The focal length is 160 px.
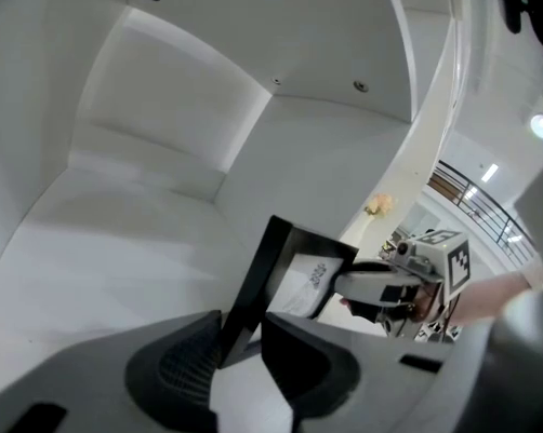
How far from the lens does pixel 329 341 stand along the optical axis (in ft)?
0.198

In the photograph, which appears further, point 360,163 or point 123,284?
point 360,163

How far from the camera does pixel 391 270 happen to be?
0.590ft

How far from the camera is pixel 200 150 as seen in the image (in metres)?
0.274

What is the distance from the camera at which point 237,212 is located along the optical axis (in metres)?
0.262

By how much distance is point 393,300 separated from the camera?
0.144 meters

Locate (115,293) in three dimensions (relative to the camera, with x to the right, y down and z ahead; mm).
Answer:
(-108, 52, 75)

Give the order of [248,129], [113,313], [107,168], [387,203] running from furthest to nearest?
[387,203]
[248,129]
[107,168]
[113,313]

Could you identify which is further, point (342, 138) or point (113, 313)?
point (342, 138)

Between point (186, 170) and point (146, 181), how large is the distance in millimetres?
70

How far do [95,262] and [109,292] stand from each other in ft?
0.092

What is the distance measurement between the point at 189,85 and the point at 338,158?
247mm

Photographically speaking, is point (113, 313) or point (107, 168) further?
point (107, 168)

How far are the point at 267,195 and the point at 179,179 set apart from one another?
0.159 metres

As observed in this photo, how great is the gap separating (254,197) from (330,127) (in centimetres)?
13.6

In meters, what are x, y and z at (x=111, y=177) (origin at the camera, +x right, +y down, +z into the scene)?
(-0.230, -0.064, 0.172)

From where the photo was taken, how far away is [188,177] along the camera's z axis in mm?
263

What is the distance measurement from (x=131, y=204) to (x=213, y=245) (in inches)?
4.66

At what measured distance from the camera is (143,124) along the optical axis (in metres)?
0.192

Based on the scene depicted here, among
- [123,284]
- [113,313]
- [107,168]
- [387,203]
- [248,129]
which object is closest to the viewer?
[113,313]

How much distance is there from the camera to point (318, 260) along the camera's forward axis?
0.127 meters

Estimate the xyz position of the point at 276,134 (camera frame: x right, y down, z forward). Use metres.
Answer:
(0.009, -0.123, 0.235)

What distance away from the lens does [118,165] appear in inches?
7.01
